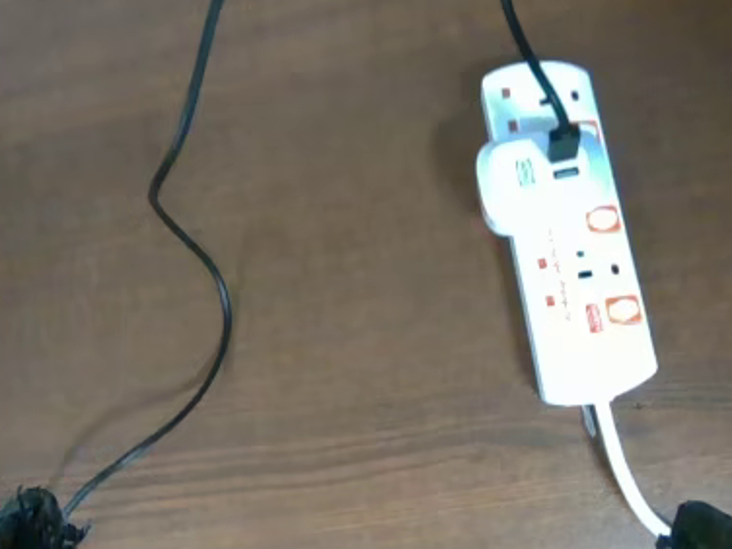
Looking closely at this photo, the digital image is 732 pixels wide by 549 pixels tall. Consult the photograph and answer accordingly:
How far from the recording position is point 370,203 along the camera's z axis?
416 millimetres

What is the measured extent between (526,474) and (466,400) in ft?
0.181

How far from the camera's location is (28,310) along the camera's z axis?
43.3cm

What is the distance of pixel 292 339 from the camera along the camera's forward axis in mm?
404

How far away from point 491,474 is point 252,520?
0.149m

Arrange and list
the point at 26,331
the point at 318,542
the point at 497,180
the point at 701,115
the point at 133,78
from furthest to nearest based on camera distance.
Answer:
1. the point at 133,78
2. the point at 26,331
3. the point at 701,115
4. the point at 318,542
5. the point at 497,180

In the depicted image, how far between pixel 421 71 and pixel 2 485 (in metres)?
0.391

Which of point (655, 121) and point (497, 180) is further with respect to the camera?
point (655, 121)

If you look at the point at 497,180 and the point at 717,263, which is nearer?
the point at 497,180

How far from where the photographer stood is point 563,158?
339mm

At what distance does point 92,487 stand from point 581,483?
303 millimetres

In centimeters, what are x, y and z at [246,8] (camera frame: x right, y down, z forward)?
(-8.6, -19.1, 46.0)

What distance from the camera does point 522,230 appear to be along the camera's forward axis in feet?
1.214

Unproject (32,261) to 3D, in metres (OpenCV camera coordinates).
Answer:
(-0.232, -0.009, 0.440)

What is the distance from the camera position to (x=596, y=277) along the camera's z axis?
36.0cm

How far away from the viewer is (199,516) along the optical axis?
0.388m

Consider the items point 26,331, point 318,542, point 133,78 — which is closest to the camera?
point 318,542

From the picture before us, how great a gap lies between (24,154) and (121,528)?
27.2 centimetres

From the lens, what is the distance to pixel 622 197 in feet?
1.293

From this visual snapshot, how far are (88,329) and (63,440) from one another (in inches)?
2.91

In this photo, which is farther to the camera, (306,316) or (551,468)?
(306,316)

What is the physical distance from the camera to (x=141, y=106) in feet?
1.491

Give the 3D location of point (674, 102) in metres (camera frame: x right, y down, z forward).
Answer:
(0.197, -0.110, 0.404)
